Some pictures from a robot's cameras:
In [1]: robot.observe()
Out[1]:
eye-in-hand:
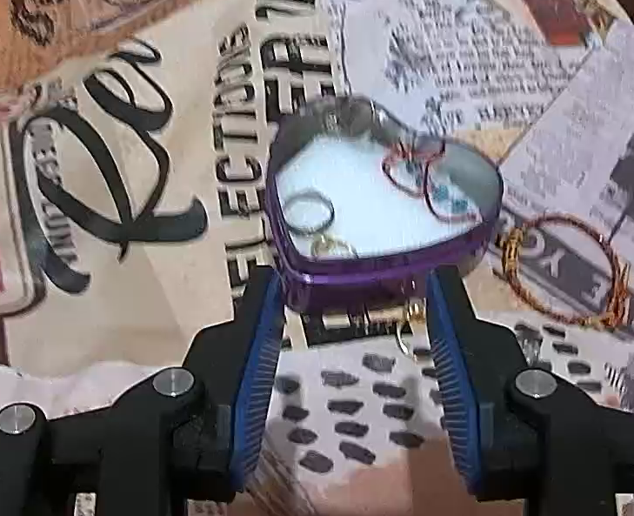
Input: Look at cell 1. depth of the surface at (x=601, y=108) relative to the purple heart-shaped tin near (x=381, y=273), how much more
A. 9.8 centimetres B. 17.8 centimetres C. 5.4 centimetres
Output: A. 9.8 centimetres
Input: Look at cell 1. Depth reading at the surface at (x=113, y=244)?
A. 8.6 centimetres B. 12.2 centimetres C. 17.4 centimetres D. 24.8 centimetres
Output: D. 24.8 centimetres
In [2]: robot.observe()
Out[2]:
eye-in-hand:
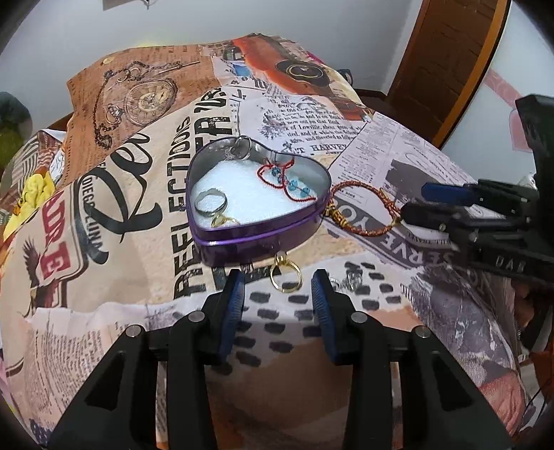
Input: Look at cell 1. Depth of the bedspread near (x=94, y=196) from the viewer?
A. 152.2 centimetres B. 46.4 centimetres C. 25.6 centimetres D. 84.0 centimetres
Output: C. 25.6 centimetres
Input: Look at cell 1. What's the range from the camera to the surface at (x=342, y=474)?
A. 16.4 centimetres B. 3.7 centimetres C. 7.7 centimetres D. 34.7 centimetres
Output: A. 16.4 centimetres
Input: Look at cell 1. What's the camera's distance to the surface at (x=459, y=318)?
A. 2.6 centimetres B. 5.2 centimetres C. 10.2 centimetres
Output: C. 10.2 centimetres
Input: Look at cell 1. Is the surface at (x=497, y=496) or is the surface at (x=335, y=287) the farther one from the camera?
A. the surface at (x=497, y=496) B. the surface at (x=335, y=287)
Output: B. the surface at (x=335, y=287)
